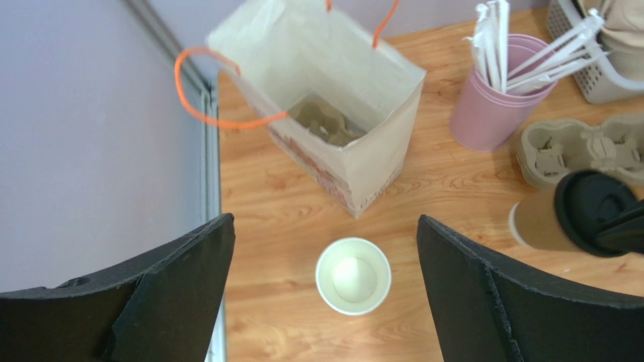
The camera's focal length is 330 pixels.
Would cropping away the right half of this picture keep the takeout coffee in view? no
If the gripper's shell got scuffed by the takeout coffee, which side, left or right in the camera's view, would the scuff most likely be on? right
